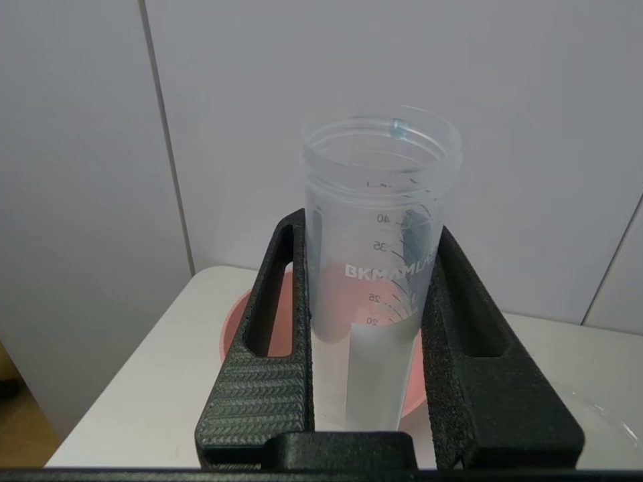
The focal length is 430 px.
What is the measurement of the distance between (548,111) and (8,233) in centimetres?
59.8

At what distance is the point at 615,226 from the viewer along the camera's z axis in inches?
13.73

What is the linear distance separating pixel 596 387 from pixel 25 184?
0.591 m

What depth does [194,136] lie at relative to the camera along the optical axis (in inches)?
15.30

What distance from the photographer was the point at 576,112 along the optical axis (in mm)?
307

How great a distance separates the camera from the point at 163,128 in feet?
1.277

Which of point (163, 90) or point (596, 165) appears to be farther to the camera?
point (163, 90)

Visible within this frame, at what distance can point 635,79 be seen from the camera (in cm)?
28.7

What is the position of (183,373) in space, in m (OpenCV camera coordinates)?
(-0.117, 0.112, 0.365)

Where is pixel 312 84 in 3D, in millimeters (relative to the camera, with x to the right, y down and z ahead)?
(-7, -124, 339)

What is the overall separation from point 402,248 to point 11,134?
48.7 cm

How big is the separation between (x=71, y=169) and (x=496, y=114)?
40.7 centimetres

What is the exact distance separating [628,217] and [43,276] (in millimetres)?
649

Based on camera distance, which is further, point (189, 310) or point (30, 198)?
point (30, 198)

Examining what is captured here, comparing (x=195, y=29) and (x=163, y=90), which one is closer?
(x=195, y=29)

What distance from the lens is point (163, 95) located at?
14.59 inches

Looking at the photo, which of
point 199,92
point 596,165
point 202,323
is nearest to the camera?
point 596,165

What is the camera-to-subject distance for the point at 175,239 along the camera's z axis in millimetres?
467

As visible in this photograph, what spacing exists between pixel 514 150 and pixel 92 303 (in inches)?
21.03

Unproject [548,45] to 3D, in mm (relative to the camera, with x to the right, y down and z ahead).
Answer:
(153, -132, 287)

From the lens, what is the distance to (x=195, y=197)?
0.428 metres

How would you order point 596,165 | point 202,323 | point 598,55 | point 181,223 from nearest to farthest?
point 598,55, point 596,165, point 202,323, point 181,223

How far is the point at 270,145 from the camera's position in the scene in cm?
37.8
